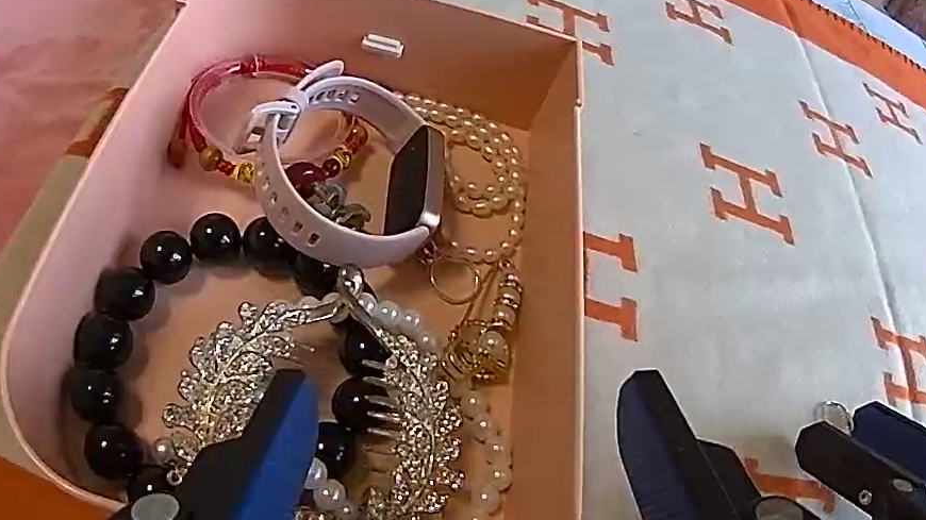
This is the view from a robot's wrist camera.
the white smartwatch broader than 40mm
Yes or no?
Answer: yes
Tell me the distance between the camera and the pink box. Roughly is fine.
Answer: 234mm
